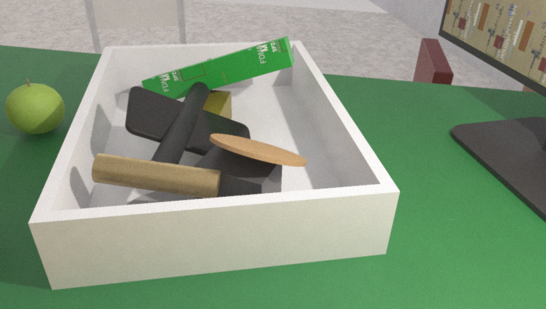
> depth check: the box at (225, 69) beyond the hammer at (164, 159)?
Yes.
> depth check: the spot at pixel (83, 260) beyond the spot at pixel (382, 100)?
No.
> depth check: the spot at pixel (128, 105) beyond the spot at pixel (511, 138)?
No.
> depth check: the spot at pixel (263, 82) beyond the spot at pixel (196, 206)?
Yes.
> The hammer at (164, 159) from the coaster at (257, 150), distance? [cm] Digits only.
8.6
> Give the depth of the coaster at (257, 150) relative to the camera. [cm] Digits only.
41.1
> Is the spot at pixel (188, 249) in excess of 30 cm from the lens?
Yes.
